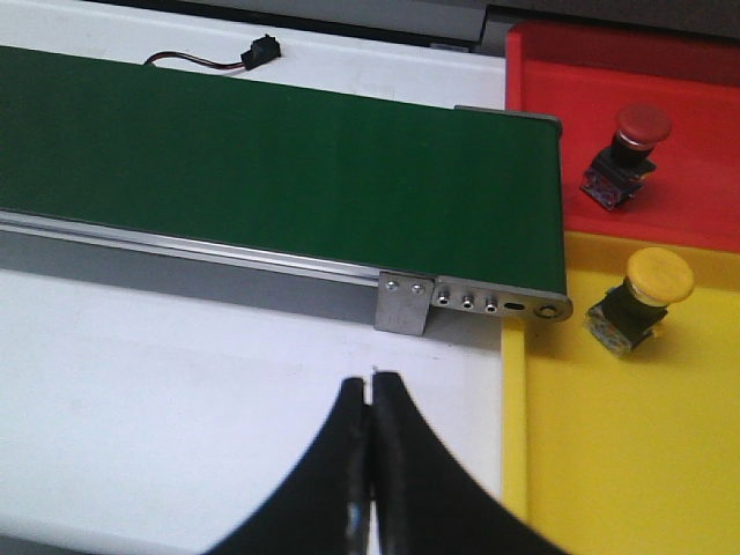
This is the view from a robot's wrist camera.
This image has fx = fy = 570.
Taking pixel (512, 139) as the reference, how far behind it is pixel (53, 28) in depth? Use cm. By about 16.9cm.
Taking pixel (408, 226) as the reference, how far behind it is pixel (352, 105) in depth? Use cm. By about 5.8cm.
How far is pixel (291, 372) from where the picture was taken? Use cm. Its depth is about 37.1cm.
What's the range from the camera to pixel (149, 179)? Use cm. The camera is 36.6cm from pixel (149, 179).
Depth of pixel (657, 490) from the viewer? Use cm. I'd estimate 33.4cm.
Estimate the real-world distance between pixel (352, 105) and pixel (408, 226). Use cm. It's about 11.4cm.
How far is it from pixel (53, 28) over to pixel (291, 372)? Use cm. About 44.7cm.
